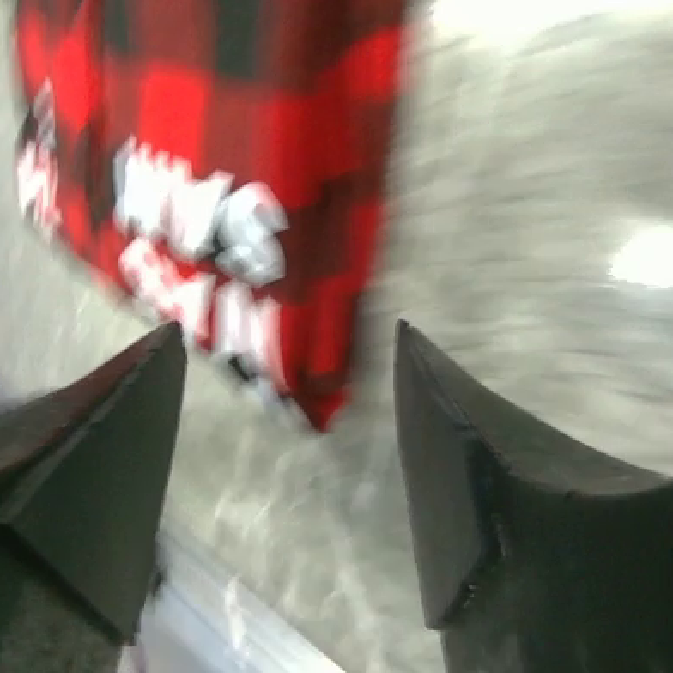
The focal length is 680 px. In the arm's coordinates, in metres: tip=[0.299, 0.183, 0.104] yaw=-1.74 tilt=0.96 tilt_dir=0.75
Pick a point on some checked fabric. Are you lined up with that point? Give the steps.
Checked fabric: at (206, 33)
Where the gripper would land, going straight down: (526, 246)
Gap right in the picture ≈ -0.111 m
Gap up in the picture ≈ 0.061 m
Picture right, in the arm's axes = (cos(yaw), sin(yaw)) = (cos(-1.74), sin(-1.74)) = (-0.168, -0.986)
Picture up, in the arm's axes = (-sin(yaw), cos(yaw)) = (0.986, -0.168)
Move = gap right × picture right + gap up × picture up = -0.111 × (-0.168, -0.986) + 0.061 × (0.986, -0.168) = (0.079, 0.099) m
Target = tip + move = (0.299, 0.183) + (0.079, 0.099) = (0.378, 0.282) m
Length of the move = √(0.079² + 0.099²) = 0.127 m
Lined up (within 0.02 m)? 0.127 ≥ 0.02, so no
